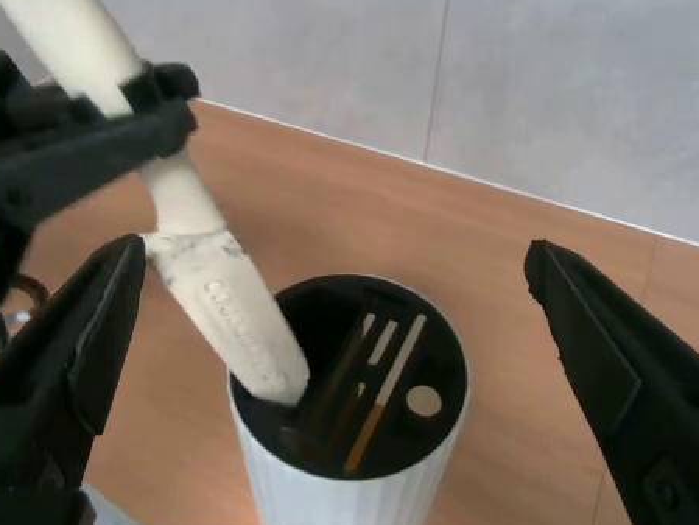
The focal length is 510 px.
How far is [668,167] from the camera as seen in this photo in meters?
0.591

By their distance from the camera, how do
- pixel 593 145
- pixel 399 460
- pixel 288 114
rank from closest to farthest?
pixel 399 460, pixel 593 145, pixel 288 114

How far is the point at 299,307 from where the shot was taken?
0.324 meters

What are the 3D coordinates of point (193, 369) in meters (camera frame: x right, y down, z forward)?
(-0.164, 0.113, 0.523)

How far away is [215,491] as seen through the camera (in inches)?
17.26

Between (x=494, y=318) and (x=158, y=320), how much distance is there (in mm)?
375

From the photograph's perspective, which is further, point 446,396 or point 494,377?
point 494,377

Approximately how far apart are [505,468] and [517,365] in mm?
108

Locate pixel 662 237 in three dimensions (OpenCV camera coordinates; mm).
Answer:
(372, -30, 642)

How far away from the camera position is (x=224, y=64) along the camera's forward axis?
0.829 meters

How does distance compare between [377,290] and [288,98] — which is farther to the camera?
[288,98]

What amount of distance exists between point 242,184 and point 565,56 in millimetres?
439

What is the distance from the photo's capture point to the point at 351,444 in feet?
0.884

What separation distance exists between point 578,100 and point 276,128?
455mm

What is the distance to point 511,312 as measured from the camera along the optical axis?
0.567 metres

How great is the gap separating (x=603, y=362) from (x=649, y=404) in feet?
0.041

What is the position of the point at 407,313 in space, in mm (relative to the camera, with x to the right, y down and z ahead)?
(35, 32, 320)

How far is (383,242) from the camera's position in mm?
651

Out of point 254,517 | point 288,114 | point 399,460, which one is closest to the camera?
point 399,460

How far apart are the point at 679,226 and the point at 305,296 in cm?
51.4

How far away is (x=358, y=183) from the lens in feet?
2.402

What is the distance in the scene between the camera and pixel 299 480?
26.2 centimetres

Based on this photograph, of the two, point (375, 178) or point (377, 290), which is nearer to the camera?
point (377, 290)
